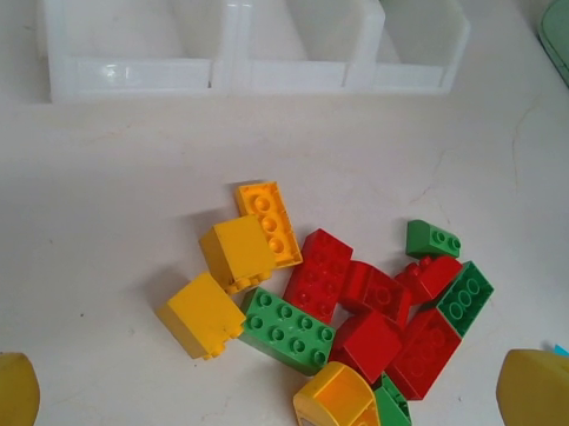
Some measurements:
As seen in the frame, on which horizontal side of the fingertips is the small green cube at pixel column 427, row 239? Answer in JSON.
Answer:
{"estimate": "right"}
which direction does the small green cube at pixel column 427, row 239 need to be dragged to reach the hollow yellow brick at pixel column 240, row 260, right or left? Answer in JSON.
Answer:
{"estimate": "left"}
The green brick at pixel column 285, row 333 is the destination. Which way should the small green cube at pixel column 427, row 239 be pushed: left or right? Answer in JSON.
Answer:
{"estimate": "left"}
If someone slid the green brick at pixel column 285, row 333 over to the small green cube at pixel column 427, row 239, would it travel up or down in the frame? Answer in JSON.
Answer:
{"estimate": "up"}
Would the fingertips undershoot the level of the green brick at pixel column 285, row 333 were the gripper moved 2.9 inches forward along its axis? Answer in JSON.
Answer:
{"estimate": true}
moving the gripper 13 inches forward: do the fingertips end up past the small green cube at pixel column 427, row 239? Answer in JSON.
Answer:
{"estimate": true}
